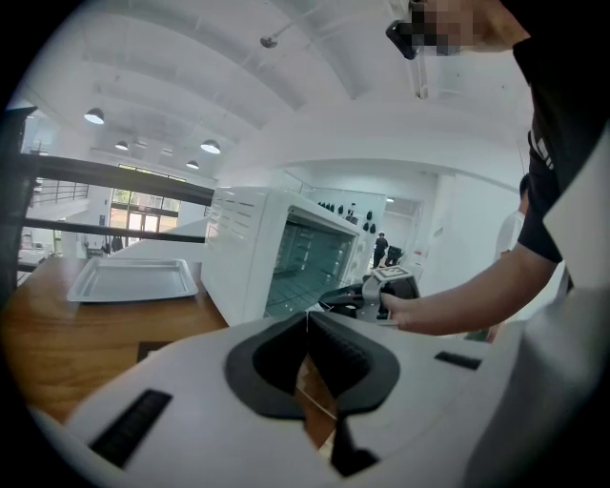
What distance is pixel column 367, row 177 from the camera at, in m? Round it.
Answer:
Roughly 3.55 meters
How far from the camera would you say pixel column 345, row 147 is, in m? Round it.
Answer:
Roughly 2.05 meters
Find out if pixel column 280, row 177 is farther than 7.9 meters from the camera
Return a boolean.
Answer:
False
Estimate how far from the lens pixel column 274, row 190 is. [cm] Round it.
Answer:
Roughly 17 centimeters
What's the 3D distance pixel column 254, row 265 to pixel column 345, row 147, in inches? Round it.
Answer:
Roughly 100 inches
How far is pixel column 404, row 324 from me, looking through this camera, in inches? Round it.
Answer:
Roughly 7 inches
